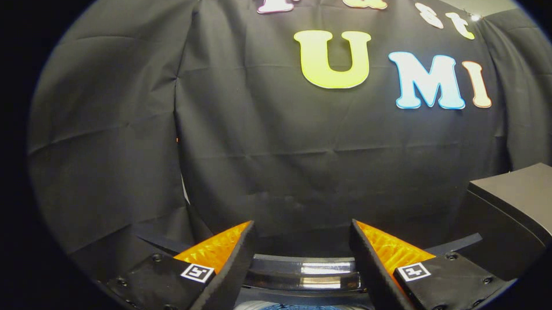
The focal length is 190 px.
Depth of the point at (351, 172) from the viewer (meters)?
0.703 meters

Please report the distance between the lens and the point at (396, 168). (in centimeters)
66.2 centimeters

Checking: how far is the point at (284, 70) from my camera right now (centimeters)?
67.5 centimeters

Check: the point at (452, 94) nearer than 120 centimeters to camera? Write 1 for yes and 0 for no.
1

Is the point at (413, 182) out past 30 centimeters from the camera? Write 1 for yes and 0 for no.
1

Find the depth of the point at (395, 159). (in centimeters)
65.9 centimeters

